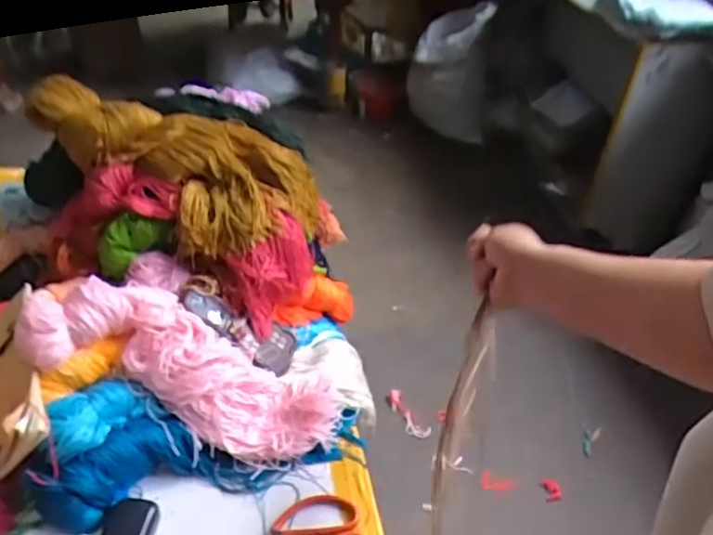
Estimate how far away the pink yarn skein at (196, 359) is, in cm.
72.3
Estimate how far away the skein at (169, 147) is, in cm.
80.0
